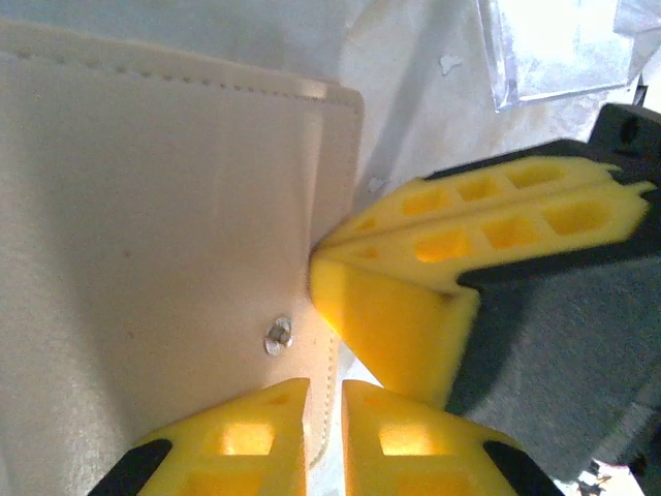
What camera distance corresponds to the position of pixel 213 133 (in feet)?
0.216

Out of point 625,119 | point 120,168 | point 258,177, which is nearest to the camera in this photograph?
point 120,168

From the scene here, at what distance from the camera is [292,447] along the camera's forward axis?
0.206 feet

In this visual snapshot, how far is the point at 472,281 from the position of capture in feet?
0.211

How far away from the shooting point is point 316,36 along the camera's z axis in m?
0.094

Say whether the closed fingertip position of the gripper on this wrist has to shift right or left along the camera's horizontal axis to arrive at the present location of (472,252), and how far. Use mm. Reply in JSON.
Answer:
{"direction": "right", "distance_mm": 26}

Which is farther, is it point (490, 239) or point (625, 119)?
point (625, 119)

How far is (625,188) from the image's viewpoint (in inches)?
2.87

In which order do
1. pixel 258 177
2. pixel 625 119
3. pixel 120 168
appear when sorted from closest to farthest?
pixel 120 168, pixel 258 177, pixel 625 119

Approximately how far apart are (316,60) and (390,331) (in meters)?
0.065

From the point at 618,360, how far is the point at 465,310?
2.7 cm

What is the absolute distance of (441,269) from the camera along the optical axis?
7.0 centimetres

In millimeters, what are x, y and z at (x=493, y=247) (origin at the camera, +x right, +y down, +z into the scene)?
(30, -1, 71)

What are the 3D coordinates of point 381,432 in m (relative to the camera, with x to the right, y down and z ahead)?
(0.010, 0.031, 0.069)

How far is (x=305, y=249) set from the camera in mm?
93

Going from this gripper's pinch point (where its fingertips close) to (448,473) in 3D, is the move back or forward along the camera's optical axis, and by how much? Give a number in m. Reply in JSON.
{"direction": "back", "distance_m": 0.035}

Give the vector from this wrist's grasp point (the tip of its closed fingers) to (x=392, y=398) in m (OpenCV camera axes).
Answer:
(0.013, -0.005, -0.014)

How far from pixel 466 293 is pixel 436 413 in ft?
0.083

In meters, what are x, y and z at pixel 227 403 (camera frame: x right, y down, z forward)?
(-0.019, 0.030, 0.079)

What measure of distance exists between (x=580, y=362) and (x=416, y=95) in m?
0.095

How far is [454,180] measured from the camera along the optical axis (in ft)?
0.316

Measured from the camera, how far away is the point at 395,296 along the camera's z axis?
2.88 inches

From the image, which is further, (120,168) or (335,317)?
(335,317)

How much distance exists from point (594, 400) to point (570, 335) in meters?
0.017

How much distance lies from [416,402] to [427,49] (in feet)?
0.352

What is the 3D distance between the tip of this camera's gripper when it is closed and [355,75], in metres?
0.082

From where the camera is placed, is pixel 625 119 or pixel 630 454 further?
pixel 625 119
